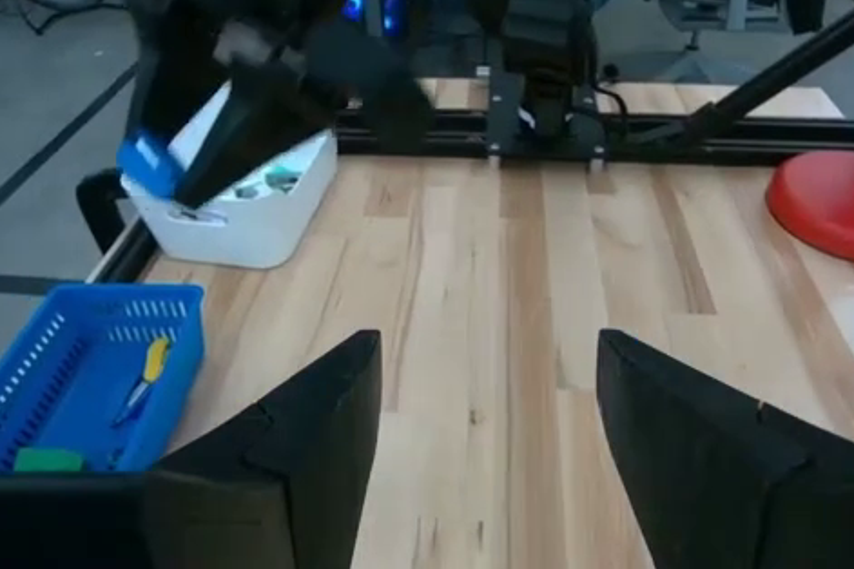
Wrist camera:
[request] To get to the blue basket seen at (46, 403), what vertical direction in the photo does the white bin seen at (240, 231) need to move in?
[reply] down
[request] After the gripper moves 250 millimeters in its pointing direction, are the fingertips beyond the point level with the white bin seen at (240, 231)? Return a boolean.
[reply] false
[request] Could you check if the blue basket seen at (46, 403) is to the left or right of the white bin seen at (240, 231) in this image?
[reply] left
